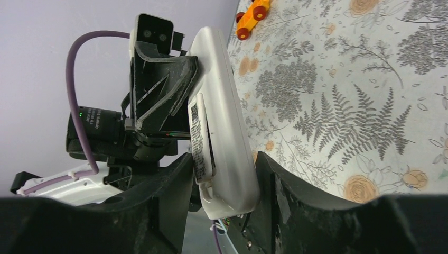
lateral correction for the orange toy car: 4.7 cm right
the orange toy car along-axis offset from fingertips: 41.6 cm
